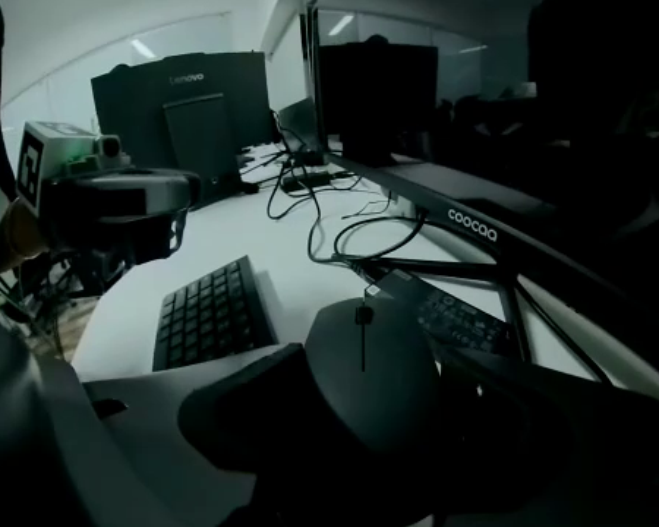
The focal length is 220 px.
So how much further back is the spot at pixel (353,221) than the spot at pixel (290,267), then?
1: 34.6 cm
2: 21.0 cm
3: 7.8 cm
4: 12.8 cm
3
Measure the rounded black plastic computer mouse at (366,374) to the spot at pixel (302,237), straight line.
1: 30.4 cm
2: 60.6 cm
1
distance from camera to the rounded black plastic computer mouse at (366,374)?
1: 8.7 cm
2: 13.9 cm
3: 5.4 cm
1
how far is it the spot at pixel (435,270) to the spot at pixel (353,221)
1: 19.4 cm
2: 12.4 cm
1
